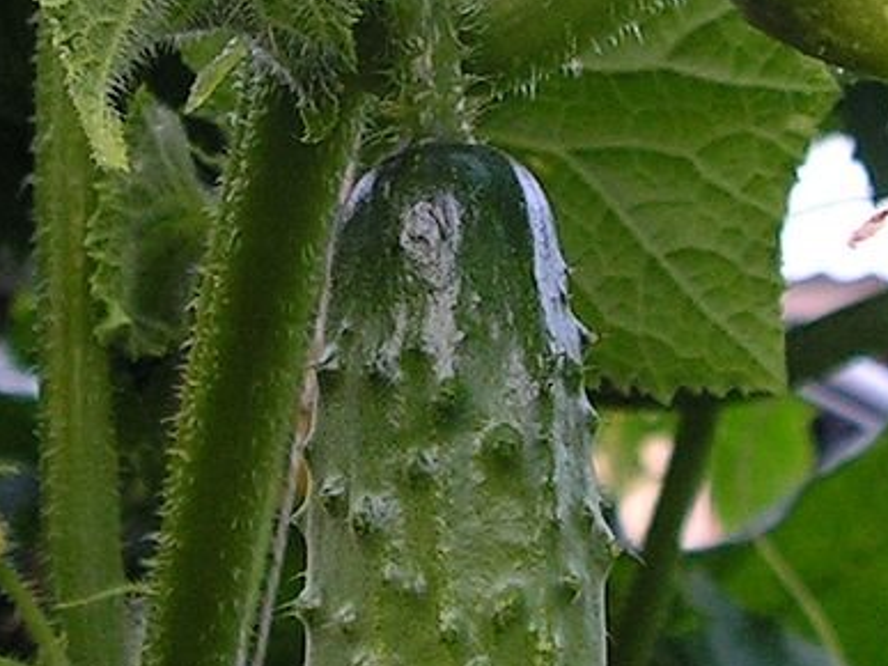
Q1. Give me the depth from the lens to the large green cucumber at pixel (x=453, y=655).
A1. 34.8 centimetres

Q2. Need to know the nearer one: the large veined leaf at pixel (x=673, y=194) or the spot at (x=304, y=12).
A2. the spot at (x=304, y=12)

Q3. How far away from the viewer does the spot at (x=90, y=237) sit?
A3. 42.8 centimetres

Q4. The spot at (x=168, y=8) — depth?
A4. 34.3 centimetres

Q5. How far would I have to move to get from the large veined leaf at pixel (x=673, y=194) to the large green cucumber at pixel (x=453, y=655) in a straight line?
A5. 12.2 centimetres

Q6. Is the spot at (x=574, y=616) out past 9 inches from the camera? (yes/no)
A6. yes

